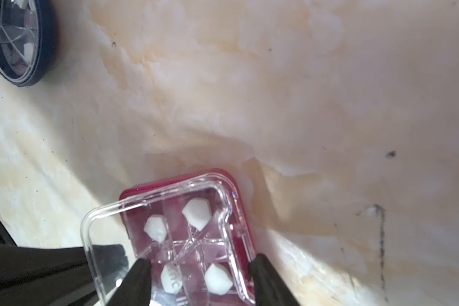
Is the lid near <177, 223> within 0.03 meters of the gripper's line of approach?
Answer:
Yes
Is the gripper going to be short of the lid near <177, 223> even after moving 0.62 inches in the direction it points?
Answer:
Yes
